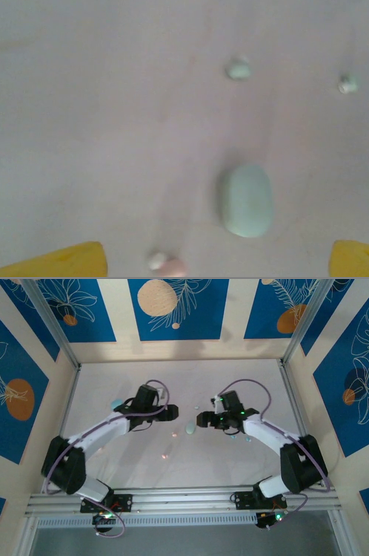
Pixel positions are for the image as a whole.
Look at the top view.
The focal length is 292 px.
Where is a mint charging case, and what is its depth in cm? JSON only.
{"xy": [247, 200], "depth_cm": 24.8}
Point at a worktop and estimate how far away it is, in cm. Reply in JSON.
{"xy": [86, 81], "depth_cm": 21.8}
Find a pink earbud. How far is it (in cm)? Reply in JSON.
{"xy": [170, 269], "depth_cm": 21.4}
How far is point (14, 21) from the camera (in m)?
0.203
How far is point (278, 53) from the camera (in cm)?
30.9
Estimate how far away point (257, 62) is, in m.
0.294
